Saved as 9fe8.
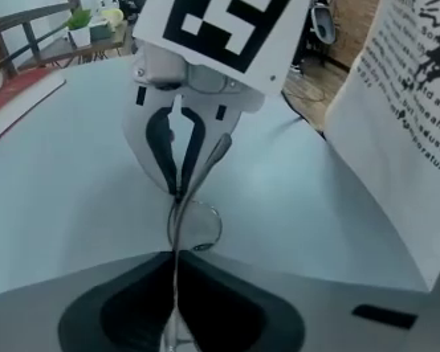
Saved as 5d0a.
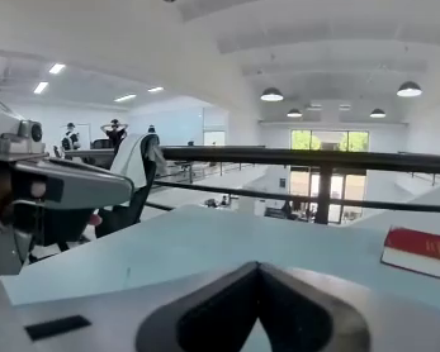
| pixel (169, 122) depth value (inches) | 237 |
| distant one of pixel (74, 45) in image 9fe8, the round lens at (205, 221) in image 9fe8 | pixel (74, 45) in image 9fe8 |
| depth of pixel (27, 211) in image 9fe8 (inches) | 7 |
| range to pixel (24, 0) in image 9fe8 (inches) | 76 |
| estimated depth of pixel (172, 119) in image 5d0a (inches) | 236 |
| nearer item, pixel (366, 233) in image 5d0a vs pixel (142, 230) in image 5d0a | pixel (366, 233) in image 5d0a |
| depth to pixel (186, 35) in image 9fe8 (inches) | 4 |
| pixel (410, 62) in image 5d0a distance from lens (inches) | 114 |
